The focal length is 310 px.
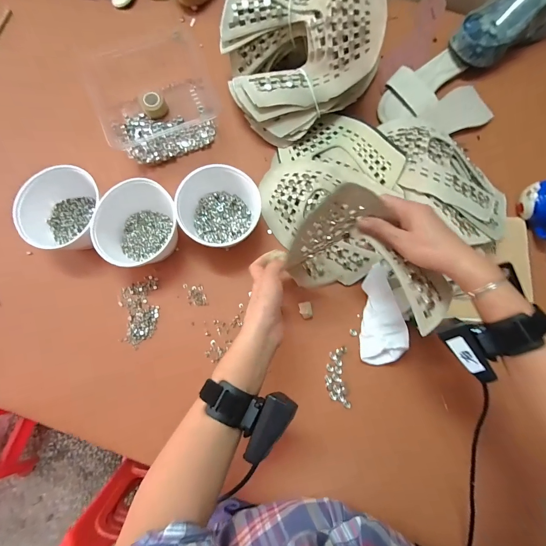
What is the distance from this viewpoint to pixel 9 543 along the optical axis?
1156 millimetres

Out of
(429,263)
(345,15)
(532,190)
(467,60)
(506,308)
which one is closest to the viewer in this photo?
(506,308)

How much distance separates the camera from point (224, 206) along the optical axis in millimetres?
527

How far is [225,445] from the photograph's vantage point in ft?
1.01

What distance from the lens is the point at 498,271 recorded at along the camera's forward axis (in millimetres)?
319

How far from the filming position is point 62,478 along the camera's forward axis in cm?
117.9

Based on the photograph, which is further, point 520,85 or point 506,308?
point 520,85

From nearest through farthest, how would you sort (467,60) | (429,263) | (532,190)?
(429,263) < (532,190) < (467,60)

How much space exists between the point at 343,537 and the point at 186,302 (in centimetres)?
36.8

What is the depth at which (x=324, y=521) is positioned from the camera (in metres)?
0.37

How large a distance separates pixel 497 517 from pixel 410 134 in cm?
66.0

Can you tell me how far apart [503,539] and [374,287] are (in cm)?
46.8

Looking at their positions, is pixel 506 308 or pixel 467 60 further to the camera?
pixel 467 60

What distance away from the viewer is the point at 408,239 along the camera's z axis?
0.35 m

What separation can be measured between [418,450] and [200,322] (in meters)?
0.40

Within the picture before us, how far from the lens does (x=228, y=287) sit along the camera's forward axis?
51.9 cm

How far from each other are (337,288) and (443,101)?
42.0 centimetres

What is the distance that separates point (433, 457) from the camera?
1.542ft

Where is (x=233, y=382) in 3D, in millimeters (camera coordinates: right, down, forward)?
(-41, 113, 316)

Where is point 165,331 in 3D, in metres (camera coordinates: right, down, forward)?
(-0.176, 0.095, 0.501)

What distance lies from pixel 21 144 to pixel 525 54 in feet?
3.37

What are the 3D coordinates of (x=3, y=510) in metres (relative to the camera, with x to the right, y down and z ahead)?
(-1.028, 0.907, 1.166)

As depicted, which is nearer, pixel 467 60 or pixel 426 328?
pixel 426 328
